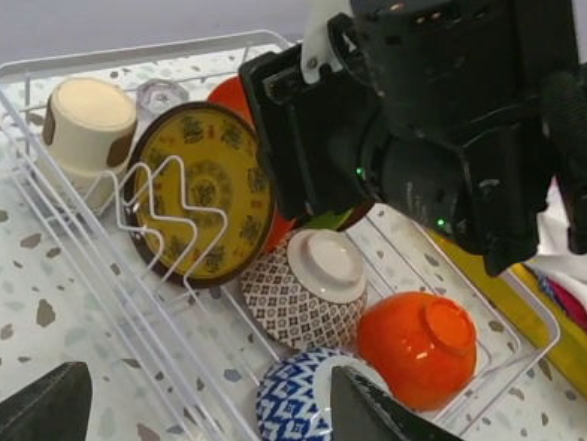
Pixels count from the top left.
what is distance of the spot at pixel (x=505, y=160) to the camera
Give it in inches. Round it. Leave out the unit.
9

Distance of the spot at pixel (x=484, y=217) relative to the spot at pixel (x=505, y=160)? Give it in inches. Round it. Leave out the unit.
1

Which is closer to the camera if you compare the spot at pixel (x=97, y=364) and the spot at pixel (x=495, y=355)?
spot at pixel (x=97, y=364)

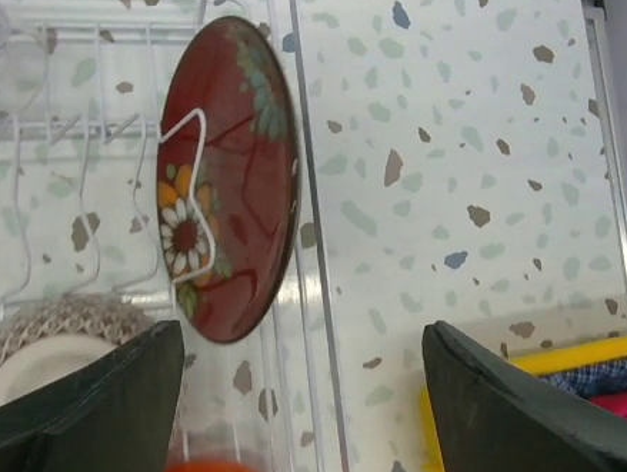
what is distance of the spot at pixel (x=490, y=196) to the camera
Give it in inches. Round it. Leave out the unit.
17

Distance of the spot at pixel (x=490, y=196) relative to the spot at pixel (x=173, y=302)? Give it in inches. Round it. Leave out the unit.
10

Which is closer to the camera if you compare the spot at pixel (x=60, y=179) and the spot at pixel (x=527, y=301)?
spot at pixel (x=60, y=179)

